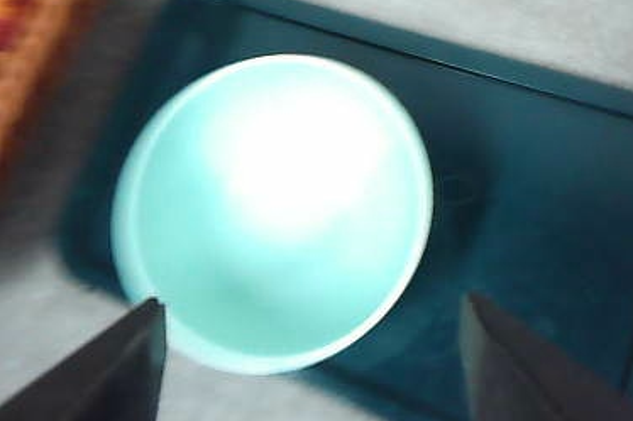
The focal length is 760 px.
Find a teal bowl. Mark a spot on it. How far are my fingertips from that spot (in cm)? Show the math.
Where the fingertips would meet: at (315, 321), depth ≈ 12.3 cm
Teal bowl: at (271, 208), depth ≈ 34.4 cm
Ahead = object depth - fingertip depth = 34.4 - 12.3 = 22.1 cm
Right of the fingertips ≈ -1.8 cm
Down from the fingertips ≈ 0.2 cm
Straight-line distance = sqrt(ahead^2 + right^2 + down^2) = sqrt(22.1^2 + (-1.8)^2 + 0.2^2) = 22.2 cm
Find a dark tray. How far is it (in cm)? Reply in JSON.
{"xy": [579, 186], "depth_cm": 32.0}
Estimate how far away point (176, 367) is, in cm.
34.0
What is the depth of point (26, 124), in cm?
37.4
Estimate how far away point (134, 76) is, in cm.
38.2
